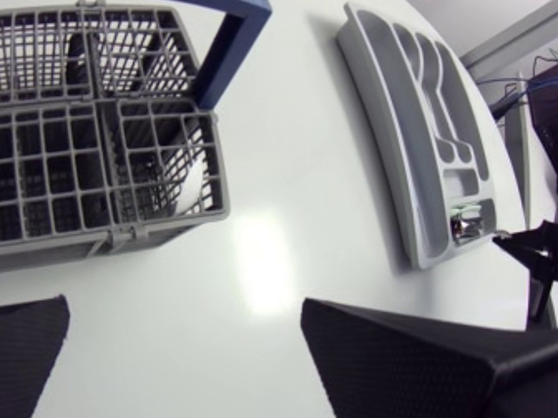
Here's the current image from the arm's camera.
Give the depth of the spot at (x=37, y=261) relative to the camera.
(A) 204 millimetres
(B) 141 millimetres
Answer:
A
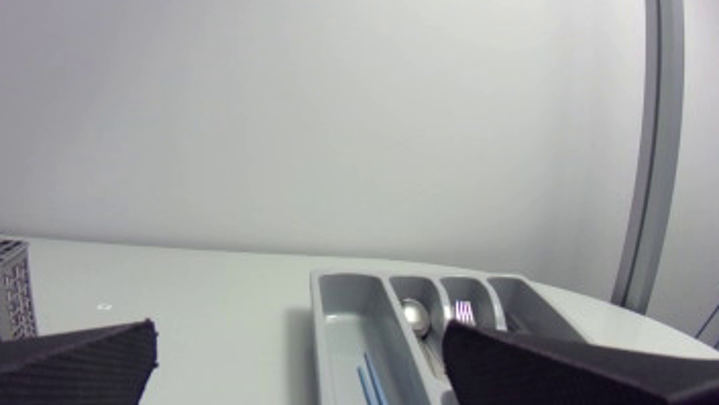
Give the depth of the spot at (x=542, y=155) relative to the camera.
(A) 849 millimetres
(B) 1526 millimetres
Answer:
A
